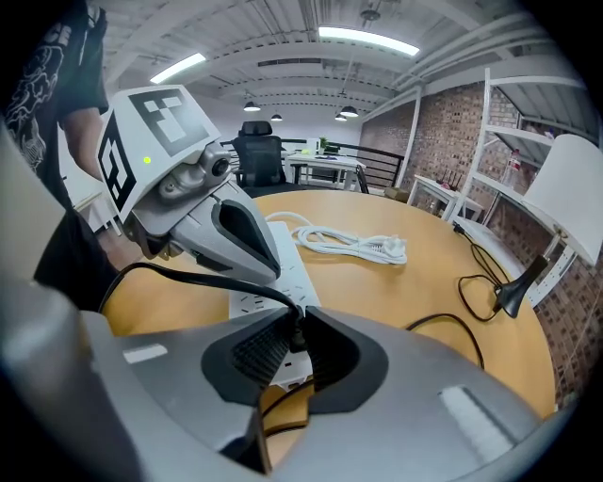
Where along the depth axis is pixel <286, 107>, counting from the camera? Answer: Roughly 4073 millimeters.
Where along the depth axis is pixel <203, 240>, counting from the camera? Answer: Roughly 97 millimeters.
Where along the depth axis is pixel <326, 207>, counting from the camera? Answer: Roughly 392 millimeters.
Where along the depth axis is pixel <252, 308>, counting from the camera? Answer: Roughly 140 millimeters.
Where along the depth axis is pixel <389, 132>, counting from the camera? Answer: Roughly 3046 millimeters.
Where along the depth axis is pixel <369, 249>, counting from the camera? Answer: Roughly 229 millimeters.
